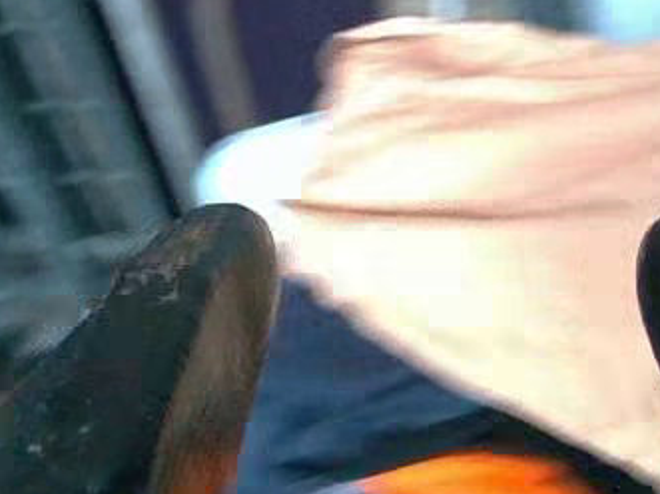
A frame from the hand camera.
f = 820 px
Find the depth of the spot at pixel (399, 397). [cm] Answer: 32.6 cm
Kindly provide the distance between the spot at pixel (345, 236) and the spot at pixel (451, 459). [cm] Answer: 10.2 cm
Identify the one closer to the camera: the spot at pixel (451, 459) or the spot at pixel (162, 244). Answer: The spot at pixel (162, 244)
How far off is the spot at pixel (379, 365) from whoever took this picture? [cm] Answer: 32.7 cm
From where this photo was taken, how far away is the spot at pixel (138, 355)? [cm] Answer: 6.8 cm
How far away from the viewer does the spot at pixel (122, 397) sit? [cm] Answer: 6.5 cm
From this vantage point, how far off is the spot at pixel (345, 236)? [cm] Answer: 34.7 cm
